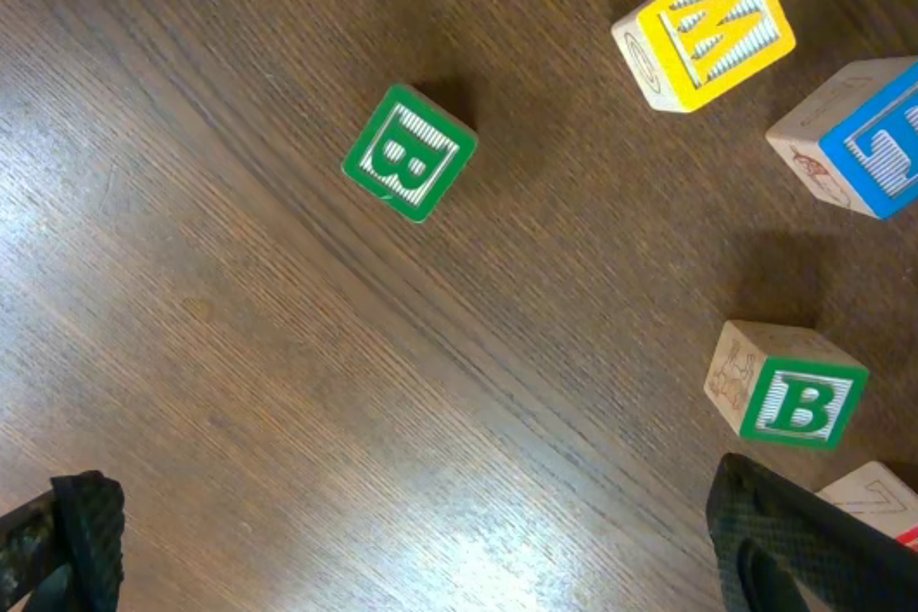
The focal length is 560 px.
1. Should a hand pushing the wooden block at (x=860, y=139) toward the gripper rest on its left side, camera's view?
no
2. Holding the gripper still, which way must the wooden cube at (x=787, y=381) be shifted, left or right as the camera sees it, to end up at the gripper?
left
3. Holding the gripper still, which way must the wooden cube at (x=787, y=381) be shifted, right or left as the camera sees it, to end up at the gripper?
left
4. Is there more horizontal room between the wooden block at (x=860, y=139) and the left edge of the photo than between it and the right edge?
yes
5. Zoomed in at the bottom of this image and scrolling up, which of the wooden cube at (x=787, y=381) or the wooden block at (x=860, y=139) comes into view first?
the wooden cube
